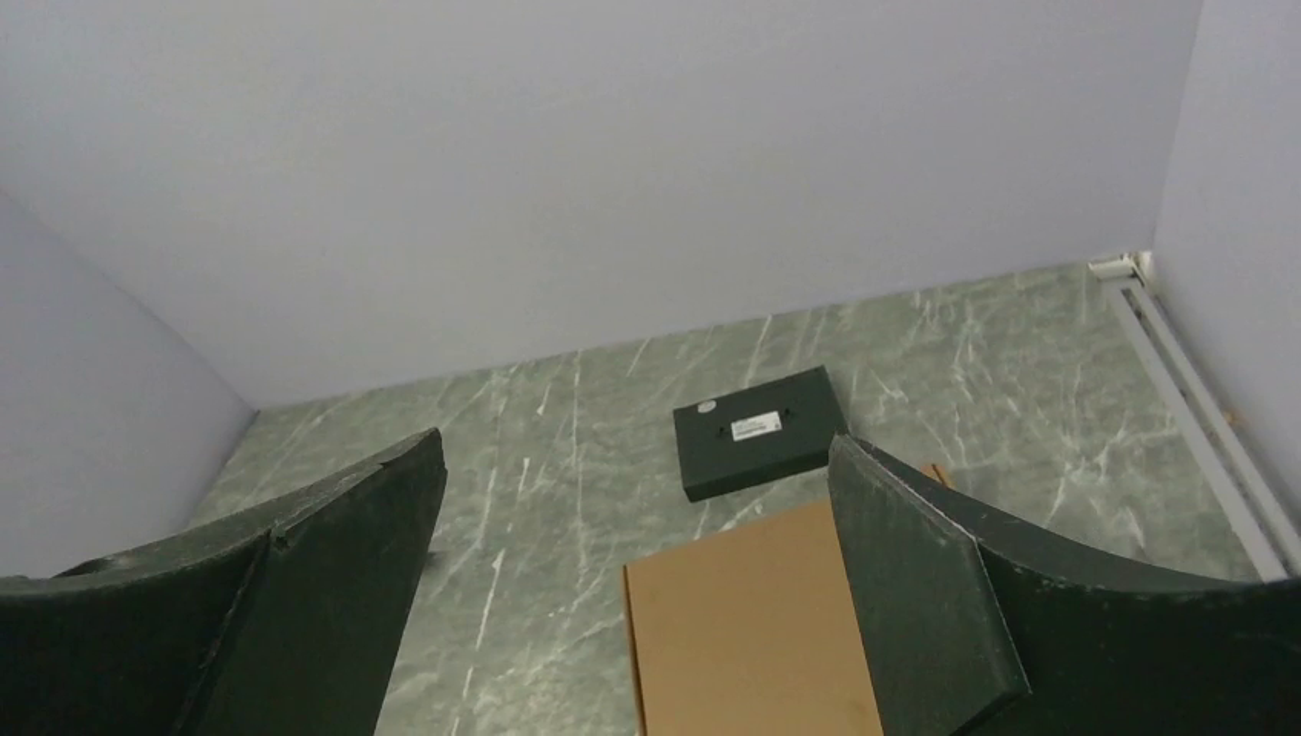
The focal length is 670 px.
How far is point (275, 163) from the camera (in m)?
0.698
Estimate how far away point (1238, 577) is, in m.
0.442
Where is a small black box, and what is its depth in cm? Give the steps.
Position in the image: (757, 433)
Opposite edges: (680, 458), (840, 410)
Apparent size = √((840 - 680)² + (458 - 410)²) = 167 px
Actual size ≈ 15.6 cm
Depth = focal length · actual size / apparent size = 670 · 15.6 / 167 = 62.6 cm
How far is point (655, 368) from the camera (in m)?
0.769
